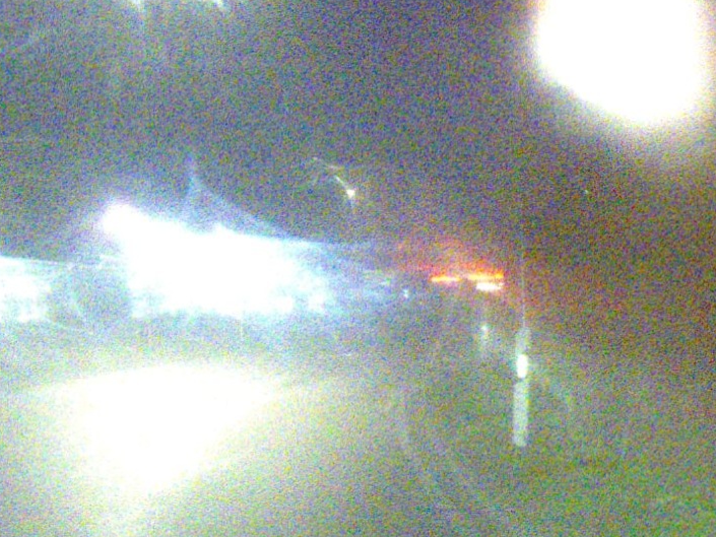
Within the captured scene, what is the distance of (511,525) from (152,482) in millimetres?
48518

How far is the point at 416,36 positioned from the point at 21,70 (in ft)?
152

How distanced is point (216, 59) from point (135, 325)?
5.60m

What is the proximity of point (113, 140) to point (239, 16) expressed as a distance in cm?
358

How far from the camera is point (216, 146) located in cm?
7064

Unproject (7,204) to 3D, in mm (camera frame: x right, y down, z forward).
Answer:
(-7109, -1291, 70479)

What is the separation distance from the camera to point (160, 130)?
70.6 metres

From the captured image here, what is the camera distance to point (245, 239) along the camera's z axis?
70727mm

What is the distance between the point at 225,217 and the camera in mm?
70729

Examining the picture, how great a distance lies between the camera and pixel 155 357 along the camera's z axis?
70.7 metres

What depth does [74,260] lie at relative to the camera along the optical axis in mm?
70567

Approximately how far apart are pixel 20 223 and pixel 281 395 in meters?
6.34

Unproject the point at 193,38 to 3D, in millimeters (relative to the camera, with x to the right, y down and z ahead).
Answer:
(-3328, -4633, 70504)

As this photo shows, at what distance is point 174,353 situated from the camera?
232 ft

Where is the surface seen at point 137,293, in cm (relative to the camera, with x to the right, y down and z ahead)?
(-449, 50, 7061)

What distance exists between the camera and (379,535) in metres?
21.4

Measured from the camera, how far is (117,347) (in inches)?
2779

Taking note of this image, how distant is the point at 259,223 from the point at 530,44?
4634cm
